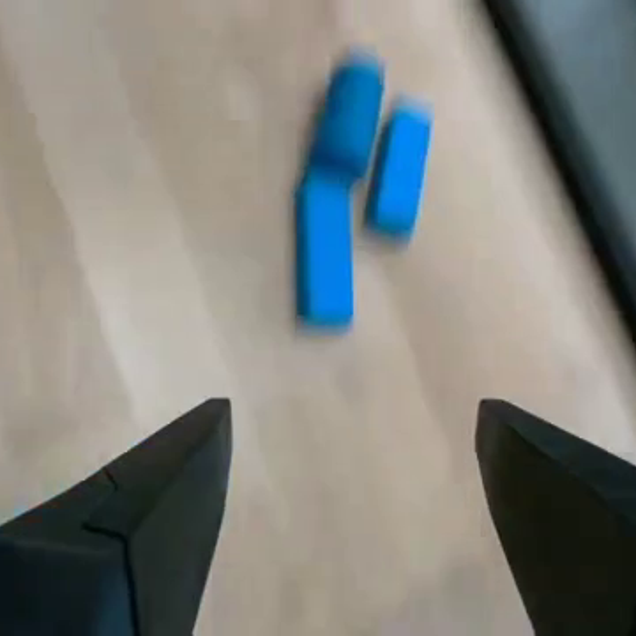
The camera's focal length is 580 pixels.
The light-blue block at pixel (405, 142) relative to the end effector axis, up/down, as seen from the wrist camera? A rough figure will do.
4 centimetres up
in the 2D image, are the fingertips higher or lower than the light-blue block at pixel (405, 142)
lower
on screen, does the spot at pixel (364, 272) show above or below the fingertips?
above
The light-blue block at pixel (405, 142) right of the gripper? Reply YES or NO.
YES
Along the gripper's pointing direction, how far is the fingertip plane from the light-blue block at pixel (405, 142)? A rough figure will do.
23 centimetres
